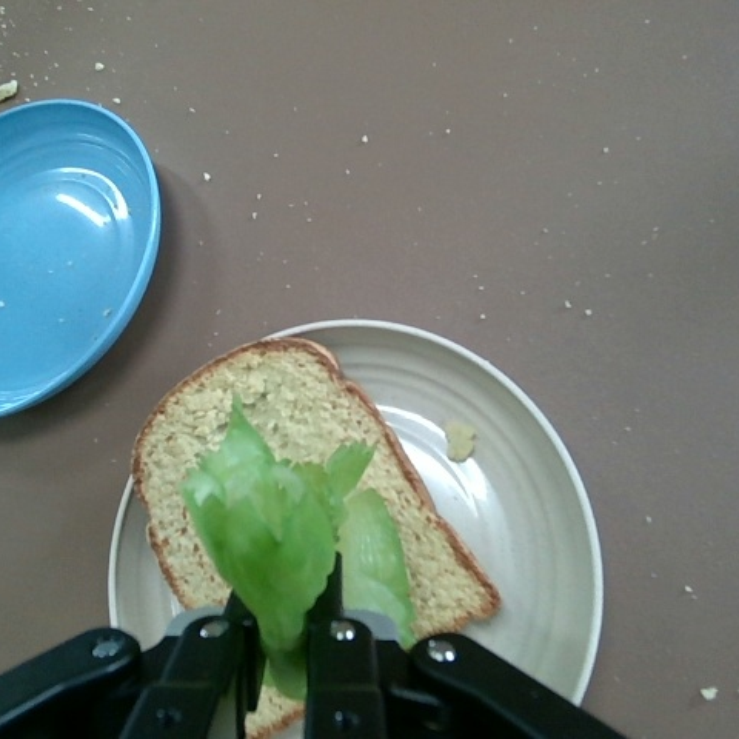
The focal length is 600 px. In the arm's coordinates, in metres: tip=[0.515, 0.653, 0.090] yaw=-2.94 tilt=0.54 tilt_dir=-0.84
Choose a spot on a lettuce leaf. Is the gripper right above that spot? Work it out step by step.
Lettuce leaf: pixel (277, 531)
Going straight down, the gripper lands at: (373, 586)
Gap right in the picture ~ 0.017 m (measured parallel to the ground, though from here the point appears left of the landing spot)
Gap up in the picture ~ 0.011 m
Picture right, in the arm's axes = (cos(yaw), sin(yaw)) = (cos(-2.94), sin(-2.94)) = (-0.980, -0.200)
Picture up, in the arm's axes = (-sin(yaw), cos(yaw)) = (0.200, -0.980)
Move = gap right * picture right + gap up * picture up = 0.017 * (-0.980, -0.200) + 0.011 * (0.200, -0.980) = (-0.014, -0.014) m
New position = tip + move = (0.515, 0.653) + (-0.014, -0.014) = (0.501, 0.639) m
Length of the move = sqrt((-0.014)**2 + (-0.014)**2) = 0.01980 m
Lined up (within 0.02 m)? 0.01980 < 0.02, so yes
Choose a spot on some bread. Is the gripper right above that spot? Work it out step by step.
Bread: pixel (287, 404)
Going straight down, the gripper lands at: (373, 586)
Gap right in the picture ~ -0.026 m
Gap up in the picture ~ 0.073 m
Picture right, in the arm's axes = (cos(yaw), sin(yaw)) = (cos(-2.94), sin(-2.94)) = (-0.980, -0.200)
Picture up, in the arm's axes = (-sin(yaw), cos(yaw)) = (0.200, -0.980)
Move = gap right * picture right + gap up * picture up = -0.026 * (-0.980, -0.200) + 0.073 * (0.200, -0.980) = (0.040, -0.066) m
New position = tip + move = (0.515, 0.653) + (0.040, -0.066) = (0.555, 0.587) m
Length of the move = sqrt(0.040**2 + (-0.066)**2) = 0.077 m
Lined up (within 0.02 m)? 0.077 >= 0.02, so no
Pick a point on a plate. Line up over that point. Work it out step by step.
Plate: pixel (524, 479)
Going straight down, the gripper lands at: (373, 586)
Gap right in the picture ~ 0.065 m
Gap up in the picture ~ 0.040 m
Picture right, in the arm's axes = (cos(yaw), sin(yaw)) = (cos(-2.94), sin(-2.94)) = (-0.980, -0.200)
Picture up, in the arm's axes = (-sin(yaw), cos(yaw)) = (0.200, -0.980)
Move = gap right * picture right + gap up * picture up = 0.065 * (-0.980, -0.200) + 0.040 * (0.200, -0.980) = (-0.056, -0.052) m
New position = tip + move = (0.515, 0.653) + (-0.056, -0.052) = (0.459, 0.601) m
Length of the move = sqrt((-0.056)**2 + (-0.052)**2) = 0.076 m
Lined up already (within 0.02 m)? 0.076 >= 0.02, so no
